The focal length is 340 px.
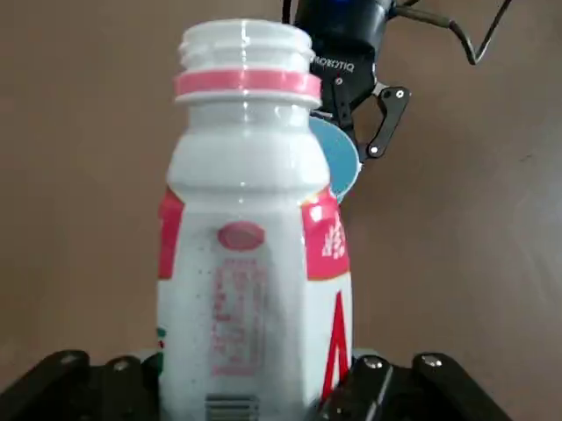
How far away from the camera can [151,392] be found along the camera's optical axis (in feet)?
0.299

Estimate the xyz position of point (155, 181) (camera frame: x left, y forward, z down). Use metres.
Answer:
(0.116, 0.310, -0.031)

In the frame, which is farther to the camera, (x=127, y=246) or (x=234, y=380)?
(x=127, y=246)

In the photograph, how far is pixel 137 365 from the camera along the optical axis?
10.0cm

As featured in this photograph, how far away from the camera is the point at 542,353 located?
265 mm

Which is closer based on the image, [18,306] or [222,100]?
[222,100]

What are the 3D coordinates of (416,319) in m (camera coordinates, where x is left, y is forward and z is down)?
(-0.106, 0.269, 0.083)

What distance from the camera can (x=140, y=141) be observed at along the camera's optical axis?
33.1 centimetres

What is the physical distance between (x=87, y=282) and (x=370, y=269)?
8.89 inches

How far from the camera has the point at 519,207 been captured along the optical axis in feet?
1.089

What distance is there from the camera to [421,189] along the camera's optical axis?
0.333m

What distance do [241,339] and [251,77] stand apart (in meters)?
0.066

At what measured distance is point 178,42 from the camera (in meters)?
0.409

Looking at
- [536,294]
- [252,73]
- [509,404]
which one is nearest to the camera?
[252,73]

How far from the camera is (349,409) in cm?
8.5

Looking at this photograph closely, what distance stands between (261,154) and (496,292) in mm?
286

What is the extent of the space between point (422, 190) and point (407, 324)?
13.3 cm

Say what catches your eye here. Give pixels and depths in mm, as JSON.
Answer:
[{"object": "open bottle", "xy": [241, 219], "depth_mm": 83}]
